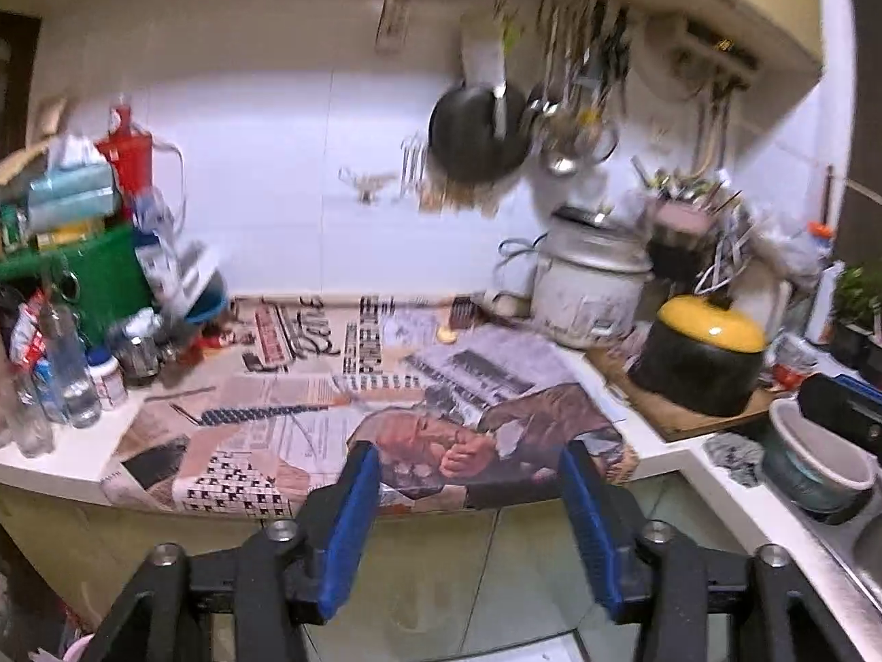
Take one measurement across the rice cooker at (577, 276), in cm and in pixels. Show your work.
True span ~ 23.4 cm
Edges: (537, 263), (639, 298)
Apparent span = sqrt((639 - 537)**2 + (298 - 263)**2) = 108 px
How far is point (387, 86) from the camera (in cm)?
75.0
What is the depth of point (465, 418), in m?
0.64
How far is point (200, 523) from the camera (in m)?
0.44
